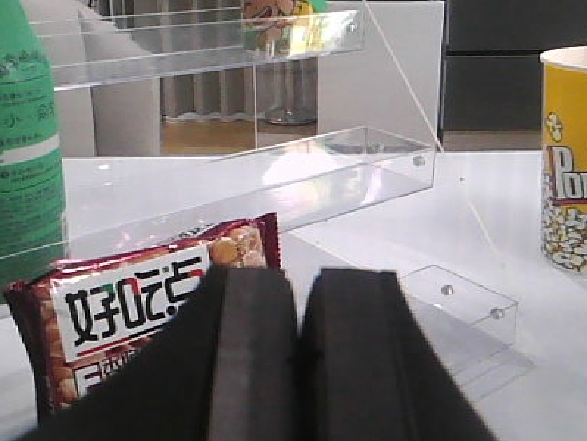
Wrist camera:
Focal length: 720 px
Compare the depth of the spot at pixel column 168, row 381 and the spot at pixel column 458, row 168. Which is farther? the spot at pixel column 458, row 168
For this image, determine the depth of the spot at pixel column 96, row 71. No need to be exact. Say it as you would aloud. forty-two centimetres
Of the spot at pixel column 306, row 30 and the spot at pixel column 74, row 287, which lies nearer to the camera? the spot at pixel column 74, row 287
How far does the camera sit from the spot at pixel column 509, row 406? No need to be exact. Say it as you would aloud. forty-four centimetres
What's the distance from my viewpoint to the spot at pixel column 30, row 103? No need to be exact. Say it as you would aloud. thirty-four centimetres
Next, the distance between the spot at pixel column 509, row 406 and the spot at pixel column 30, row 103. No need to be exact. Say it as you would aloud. thirty-two centimetres
